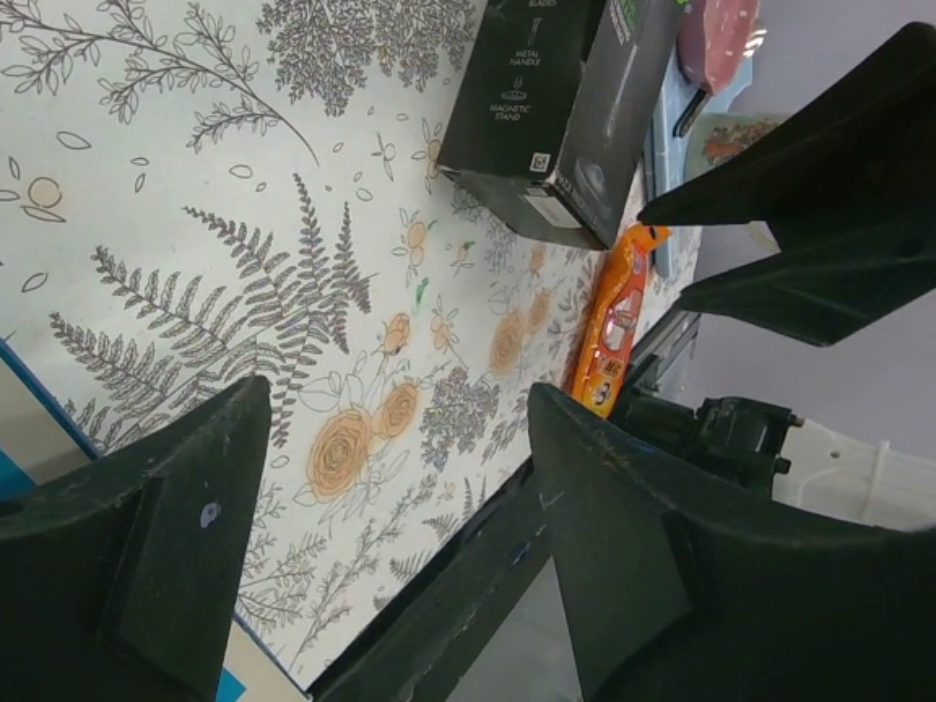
TCP lateral offset to the floral cloth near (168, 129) (centimeters; positive means right) = -6
the orange packet L/R of the fingertips = right
distance from fingertips to the box near (566, 72) (centimeters) = 17
the orange packet range from camera (centimeters) = 47
remaining gripper advance to the floral cloth (centimeters) = 7
